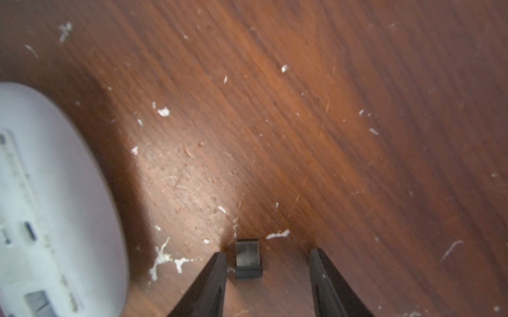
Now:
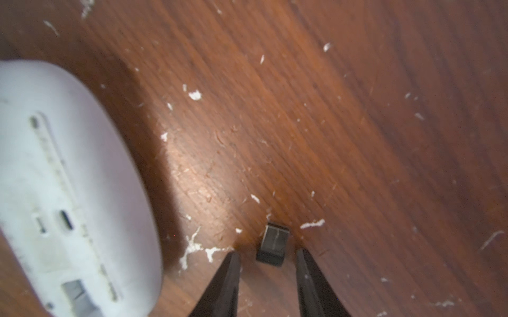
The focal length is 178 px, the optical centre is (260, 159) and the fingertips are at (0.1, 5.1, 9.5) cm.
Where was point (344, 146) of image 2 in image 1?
[305, 159]
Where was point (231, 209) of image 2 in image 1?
[199, 220]
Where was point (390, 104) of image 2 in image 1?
[346, 120]
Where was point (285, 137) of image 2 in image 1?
[249, 151]
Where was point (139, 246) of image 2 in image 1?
[103, 257]
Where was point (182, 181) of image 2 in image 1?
[151, 192]
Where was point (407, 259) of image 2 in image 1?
[371, 270]
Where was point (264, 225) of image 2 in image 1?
[232, 236]
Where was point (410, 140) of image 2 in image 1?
[366, 154]
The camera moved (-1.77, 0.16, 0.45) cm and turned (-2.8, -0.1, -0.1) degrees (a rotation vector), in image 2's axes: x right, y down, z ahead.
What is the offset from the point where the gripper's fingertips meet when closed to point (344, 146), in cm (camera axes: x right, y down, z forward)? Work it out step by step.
Same point in image 1: (305, 159)
Lens distortion: small
Without the rotation = (305, 159) rotated by (2.8, 0.1, 0.1) degrees = (305, 150)
Disparity in x = 305 - 344 = -39 px
Pixels from centre = 305 - 260 = 45 px
Depth = (focal length · move right - pixels from centre · move ahead) / disparity = (178 · (-1.77) - 45 · 0.45) / (-39) = (-315.06 - 20.25) / (-39) = -335.31 / (-39) = 8.6 cm
Right of the camera = (x - centre x) · depth / focal length = (344 - 260) · 8.6 / 178 = 4.1 cm
Down from the camera = (y - centre y) · depth / focal length = (146 - 159) · 8.6 / 178 = -0.6 cm
Offset = (right, down, depth) - fingertips = (4.1, -0.6, 8.6) - (0.1, 5.1, 9.5) = (4.0, -5.7, -0.9) cm
Would the fingertips close on that exact spot? no
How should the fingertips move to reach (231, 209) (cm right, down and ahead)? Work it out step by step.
Same point in image 1: (199, 220)
Lens distortion: small
Without the rotation = (199, 220) rotated by (2.8, 0.1, 0.1) degrees = (200, 210)
Disparity in x = 200 - 231 = -31 px
Pixels from centre = 200 - 260 = -60 px
Depth = (focal length · move right - pixels from centre · move ahead) / disparity = (178 · (-1.77) - (-60) · 0.45) / (-31) = (-315.06 - (-27)) / (-31) = -288.06 / (-31) = 9.3 cm
Right of the camera = (x - centre x) · depth / focal length = (231 - 260) · 9.3 / 178 = -1.5 cm
Down from the camera = (y - centre y) · depth / focal length = (209 - 159) · 9.3 / 178 = 2.6 cm
Offset = (right, down, depth) - fingertips = (-1.5, 2.6, 9.3) - (0.1, 5.1, 9.5) = (-1.6, -2.5, -0.2) cm
Would the fingertips close on that exact spot? no
